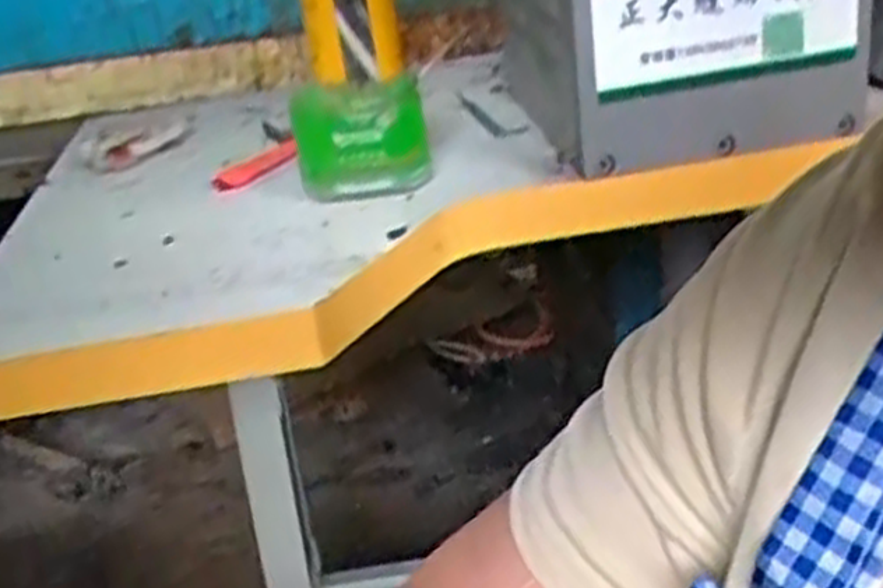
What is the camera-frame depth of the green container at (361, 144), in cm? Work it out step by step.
Opposite edges: (295, 144), (427, 128)
True size across the view ≈ 8.9 cm
Apparent size = √((427 - 295)² + (144 - 128)²) = 133 px
Focal length ≈ 1060 px
Distance = focal length · true size / apparent size = 1060 · 8.9 / 133 = 70.9 cm
